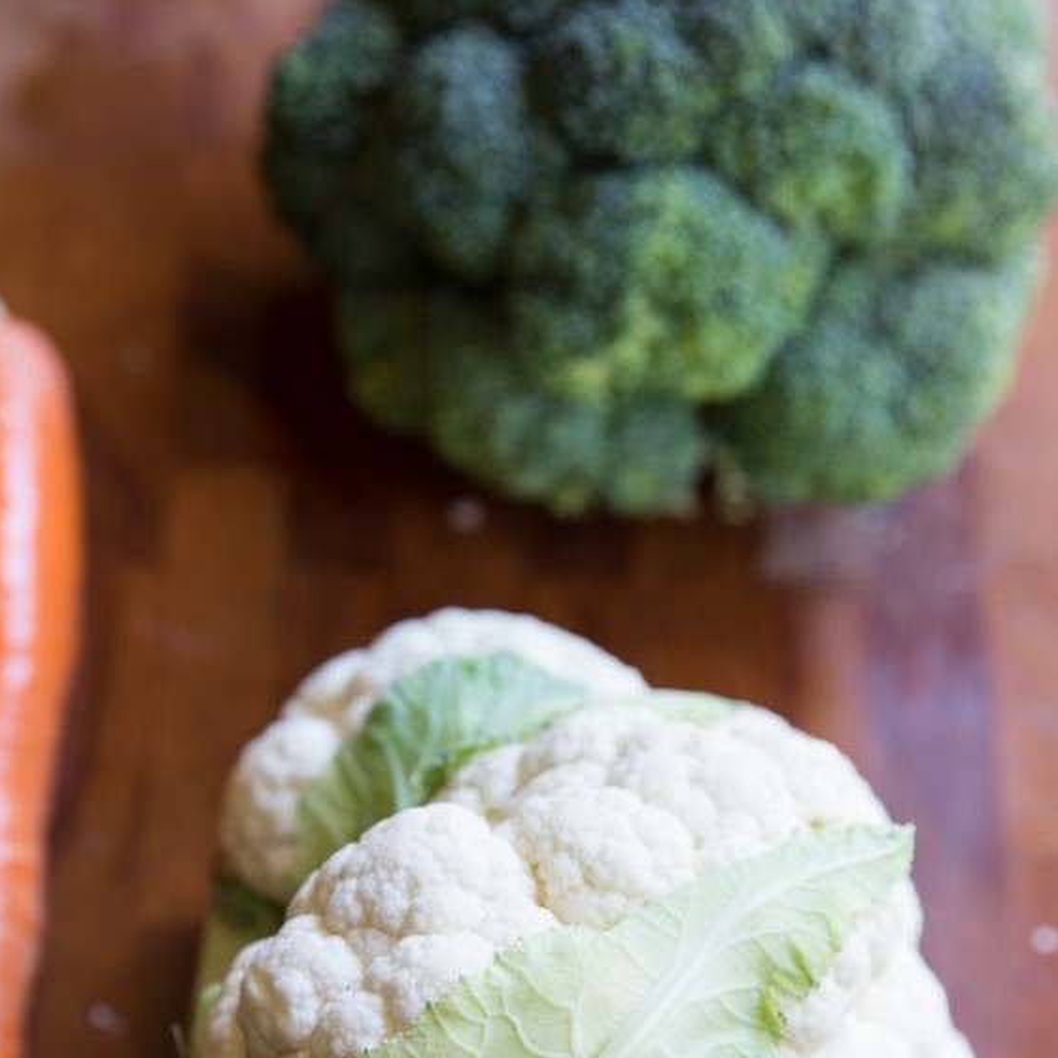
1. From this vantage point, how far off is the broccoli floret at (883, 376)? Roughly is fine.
The distance from the camera to the broccoli floret at (883, 376) is 51 cm.
